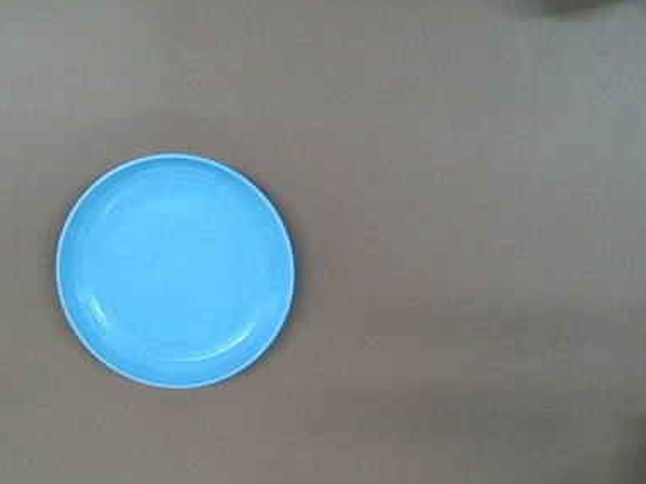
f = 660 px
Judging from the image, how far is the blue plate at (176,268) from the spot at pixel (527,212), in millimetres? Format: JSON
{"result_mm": 299}

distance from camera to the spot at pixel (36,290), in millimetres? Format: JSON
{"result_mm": 549}

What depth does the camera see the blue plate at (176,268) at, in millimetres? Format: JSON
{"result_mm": 554}

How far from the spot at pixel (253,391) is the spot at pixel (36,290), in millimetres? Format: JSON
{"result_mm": 210}

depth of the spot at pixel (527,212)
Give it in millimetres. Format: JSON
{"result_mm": 578}

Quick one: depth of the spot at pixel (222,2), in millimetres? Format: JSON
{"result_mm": 533}

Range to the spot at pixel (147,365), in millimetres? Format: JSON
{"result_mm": 557}

